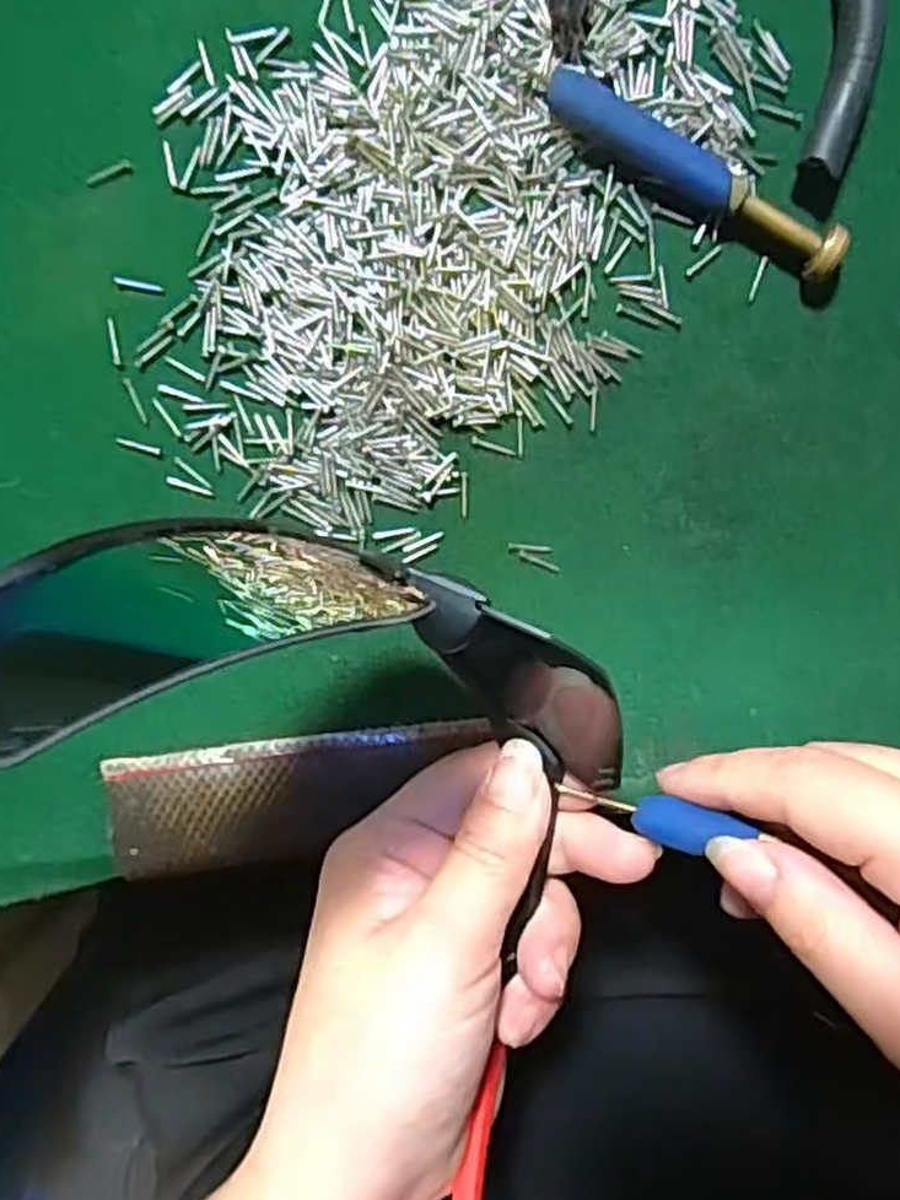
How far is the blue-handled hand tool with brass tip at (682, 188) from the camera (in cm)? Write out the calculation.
Endpoints: (546, 86), (842, 265)
Real span ≈ 9.0 cm
Apparent span = √((842 - 546)² + (265 - 86)²) = 346 px
Focal length ≈ 870 px
Depth = focal length × real span / apparent span = 870 × 9.0 / 346 = 22.6 cm
